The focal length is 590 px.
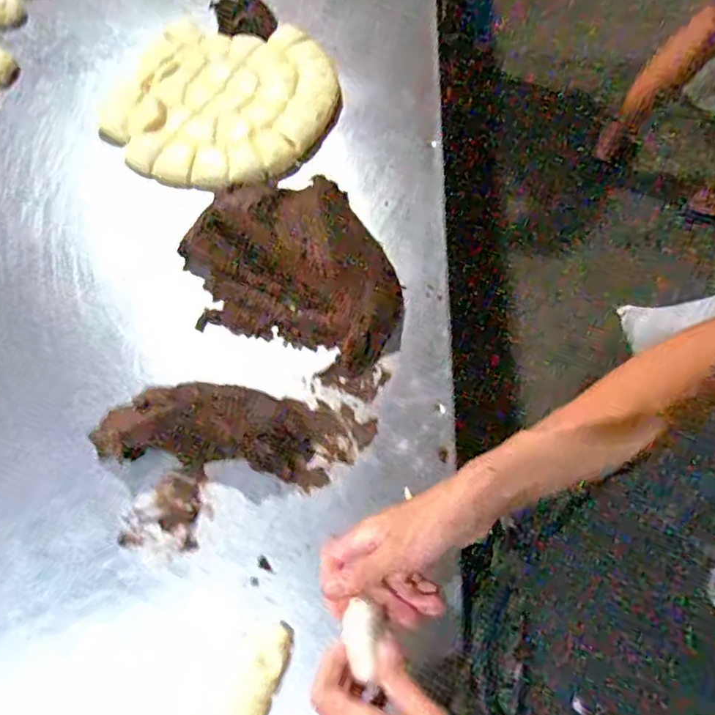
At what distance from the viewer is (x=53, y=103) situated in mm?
838

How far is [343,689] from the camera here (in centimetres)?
40.9

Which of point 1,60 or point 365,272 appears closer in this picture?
point 365,272

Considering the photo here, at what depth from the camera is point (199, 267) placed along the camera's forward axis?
72.2 cm

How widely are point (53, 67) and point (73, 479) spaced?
624mm

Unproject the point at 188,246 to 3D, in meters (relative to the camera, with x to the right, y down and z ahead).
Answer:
(-0.207, -0.136, 0.715)

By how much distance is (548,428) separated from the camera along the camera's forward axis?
0.430 m

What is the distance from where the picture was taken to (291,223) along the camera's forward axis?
72.1 cm

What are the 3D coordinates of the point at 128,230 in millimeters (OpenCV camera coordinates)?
(-301, -167, 768)

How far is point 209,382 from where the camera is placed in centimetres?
66.6

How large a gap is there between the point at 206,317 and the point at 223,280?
0.050m

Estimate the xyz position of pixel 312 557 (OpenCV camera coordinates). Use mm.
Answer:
(-45, 200, 590)

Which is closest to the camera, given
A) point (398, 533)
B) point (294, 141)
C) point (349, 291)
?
point (398, 533)

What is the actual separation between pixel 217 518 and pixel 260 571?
72 mm

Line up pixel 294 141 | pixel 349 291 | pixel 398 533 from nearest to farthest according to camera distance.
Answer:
pixel 398 533, pixel 349 291, pixel 294 141

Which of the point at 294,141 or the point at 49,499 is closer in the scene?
the point at 49,499

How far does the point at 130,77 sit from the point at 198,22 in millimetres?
139

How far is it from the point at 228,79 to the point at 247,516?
0.629 metres

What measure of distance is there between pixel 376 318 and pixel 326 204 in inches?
6.22

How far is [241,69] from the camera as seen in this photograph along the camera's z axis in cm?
86.4

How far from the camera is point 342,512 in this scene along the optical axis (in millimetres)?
614

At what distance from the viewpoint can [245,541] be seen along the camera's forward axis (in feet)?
1.979

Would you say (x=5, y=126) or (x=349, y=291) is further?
(x=5, y=126)
